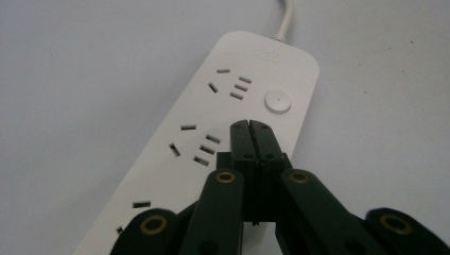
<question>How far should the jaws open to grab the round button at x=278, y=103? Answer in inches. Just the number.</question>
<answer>0.6</answer>
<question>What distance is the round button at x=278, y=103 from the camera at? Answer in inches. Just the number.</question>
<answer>4.9</answer>
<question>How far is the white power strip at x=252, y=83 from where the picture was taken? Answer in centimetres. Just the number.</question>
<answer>13.2</answer>
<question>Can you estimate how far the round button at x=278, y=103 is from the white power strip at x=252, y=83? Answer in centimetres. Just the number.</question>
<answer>2.0</answer>
